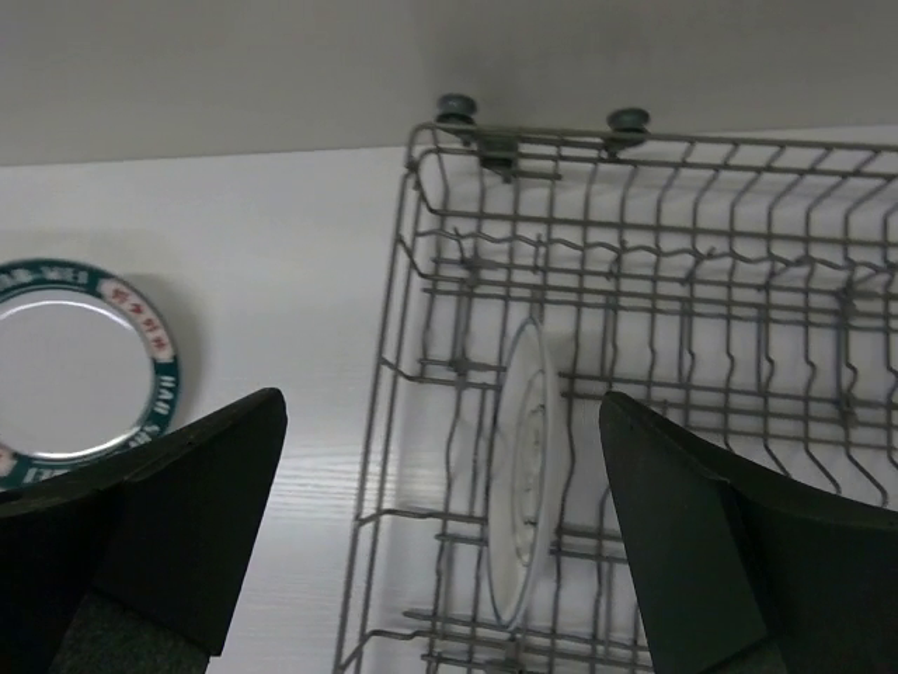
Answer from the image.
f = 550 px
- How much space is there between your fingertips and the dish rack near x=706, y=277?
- 13.9 inches
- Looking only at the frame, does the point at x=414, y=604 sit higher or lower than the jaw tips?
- lower
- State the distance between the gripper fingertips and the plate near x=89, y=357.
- 17.0 inches
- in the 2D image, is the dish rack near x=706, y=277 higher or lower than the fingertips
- higher
